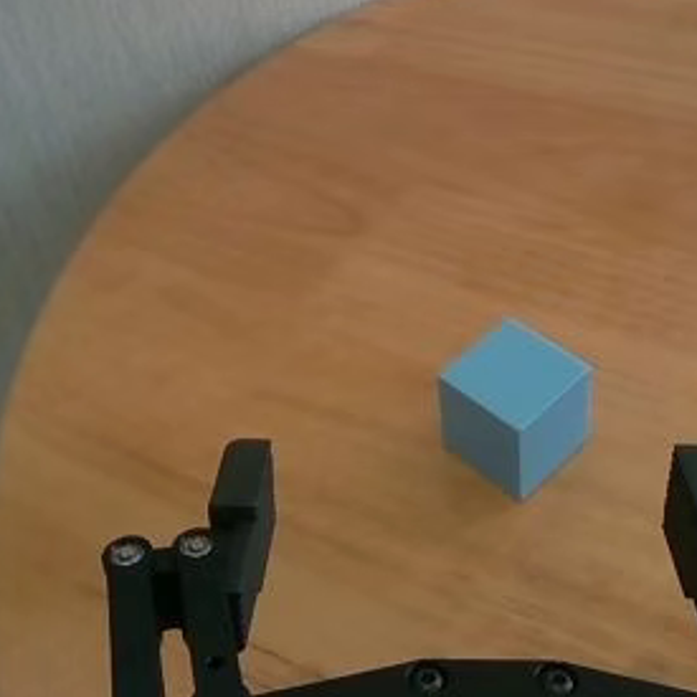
Set the gripper width for the light blue cube at <513, 394>: how wide is it? Roughly is fine. Use a full sentence.
Answer: The span of the light blue cube at <513, 394> from edge to edge is 44 mm.
